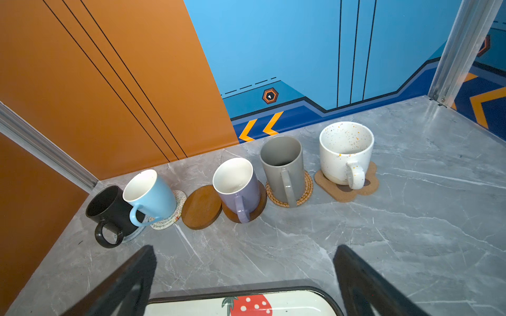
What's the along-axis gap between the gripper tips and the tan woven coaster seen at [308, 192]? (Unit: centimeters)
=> About 24.5 cm.
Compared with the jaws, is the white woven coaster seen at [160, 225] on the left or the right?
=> Left.
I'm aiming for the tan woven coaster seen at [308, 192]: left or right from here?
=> Right.
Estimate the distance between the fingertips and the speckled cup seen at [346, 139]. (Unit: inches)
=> About 14.3 in.
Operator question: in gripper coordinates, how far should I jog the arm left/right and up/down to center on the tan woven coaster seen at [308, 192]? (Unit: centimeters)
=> Right by 13.7 cm and down by 15.8 cm.
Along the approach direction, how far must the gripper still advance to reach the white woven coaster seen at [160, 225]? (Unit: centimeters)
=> About 26.1 cm.
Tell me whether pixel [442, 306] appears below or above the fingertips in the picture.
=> Below.
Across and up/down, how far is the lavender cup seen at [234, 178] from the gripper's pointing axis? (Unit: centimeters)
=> Left by 2.4 cm and down by 14.0 cm.
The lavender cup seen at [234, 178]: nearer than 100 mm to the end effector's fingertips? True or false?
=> False.
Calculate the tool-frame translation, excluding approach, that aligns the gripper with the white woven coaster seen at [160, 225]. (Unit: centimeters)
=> Left by 21.1 cm and down by 26.5 cm.
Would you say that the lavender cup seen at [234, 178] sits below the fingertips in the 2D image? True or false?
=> False.
